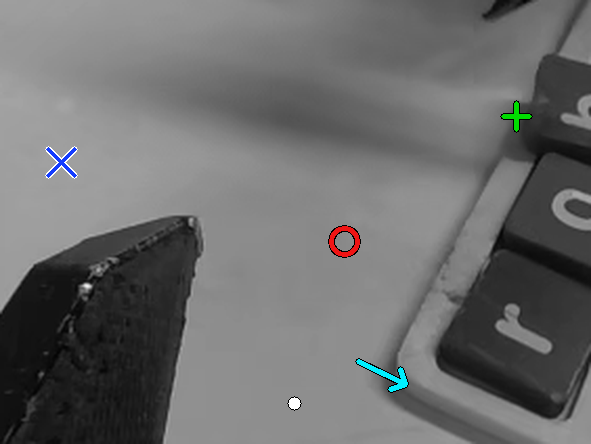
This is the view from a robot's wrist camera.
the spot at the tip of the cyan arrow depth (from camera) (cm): 20
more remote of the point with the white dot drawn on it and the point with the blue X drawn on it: point with the blue X drawn on it
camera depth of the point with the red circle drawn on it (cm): 22
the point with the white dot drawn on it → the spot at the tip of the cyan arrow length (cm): 3
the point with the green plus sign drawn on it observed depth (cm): 25
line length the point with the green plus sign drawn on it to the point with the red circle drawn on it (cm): 7
